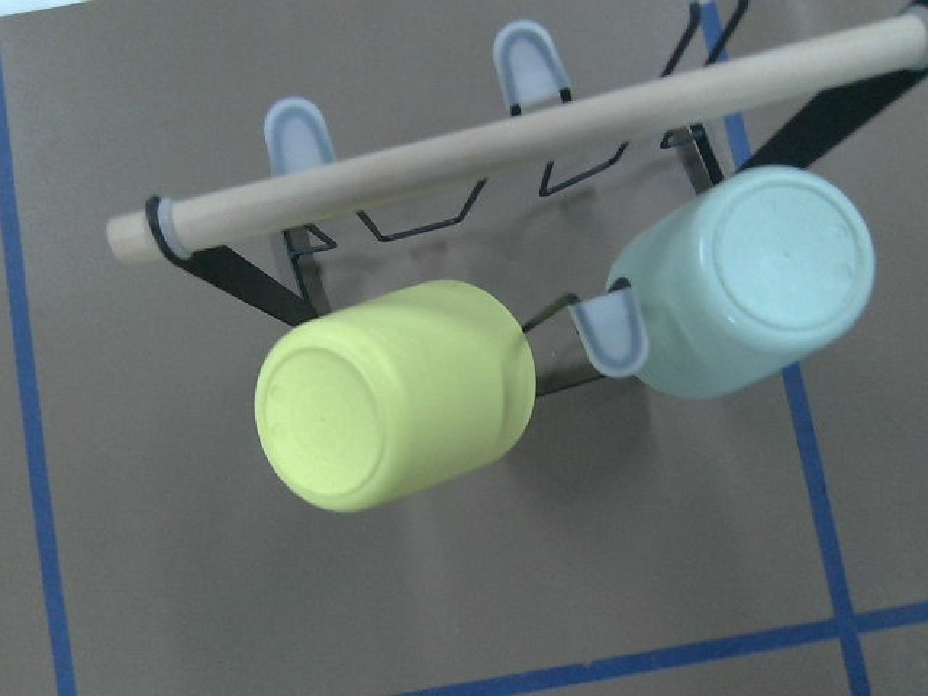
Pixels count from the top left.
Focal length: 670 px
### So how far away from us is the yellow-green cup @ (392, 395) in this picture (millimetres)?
197 mm

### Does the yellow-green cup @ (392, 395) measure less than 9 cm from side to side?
yep

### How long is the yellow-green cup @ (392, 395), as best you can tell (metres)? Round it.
0.10 m

